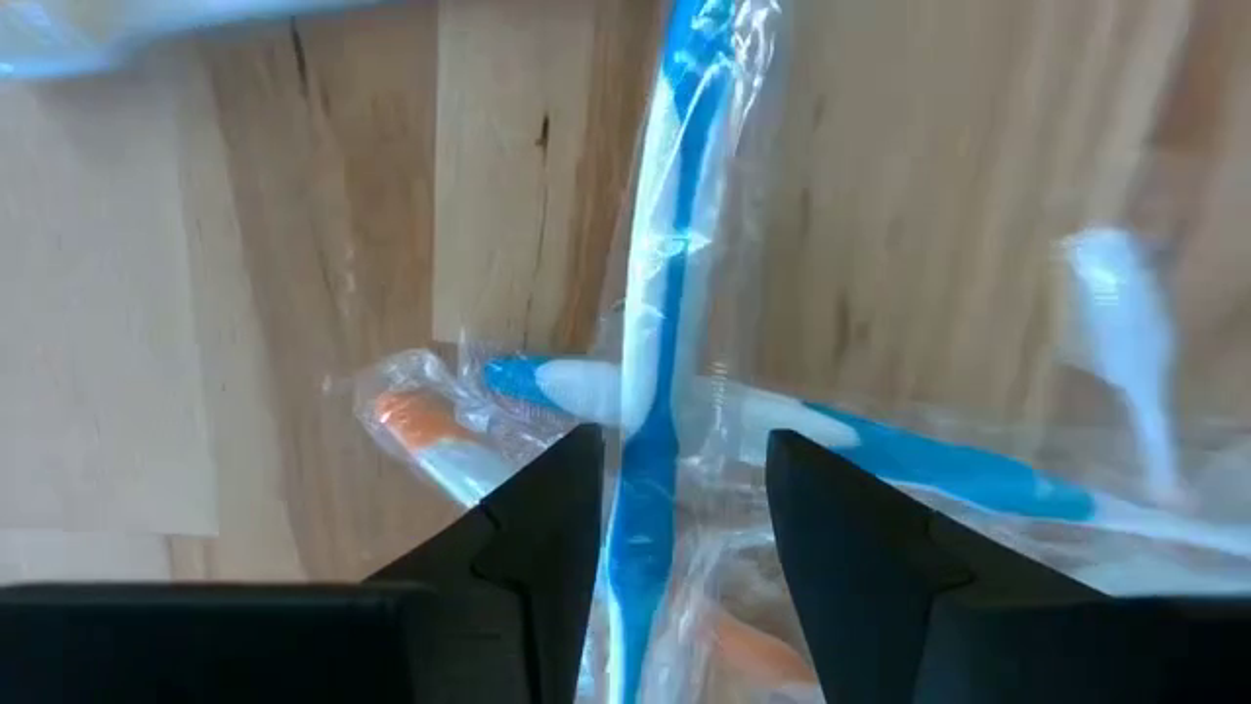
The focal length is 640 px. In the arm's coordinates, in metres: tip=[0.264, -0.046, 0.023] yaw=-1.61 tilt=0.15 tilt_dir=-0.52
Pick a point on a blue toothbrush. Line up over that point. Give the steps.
Blue toothbrush: pixel (655, 372)
Where the gripper would land: (685, 460)
Gap right in the image ~ -0.006 m
Gap up in the image ~ 0.016 m
Image right, in the arm's axes = (cos(yaw), sin(yaw)) = (cos(-1.61), sin(-1.61)) = (-0.039, -0.999)
Image up, in the arm's axes = (-sin(yaw), cos(yaw)) = (0.999, -0.039)
Move = gap right * image right + gap up * image up = -0.006 * (-0.039, -0.999) + 0.016 * (0.999, -0.039) = (0.016, 0.005) m
New position = tip + move = (0.264, -0.046) + (0.016, 0.005) = (0.280, -0.041) m
Length of the move = sqrt(0.016**2 + 0.005**2) = 0.017 m
Lined up already (within 0.02 m)? 0.017 < 0.02, so yes
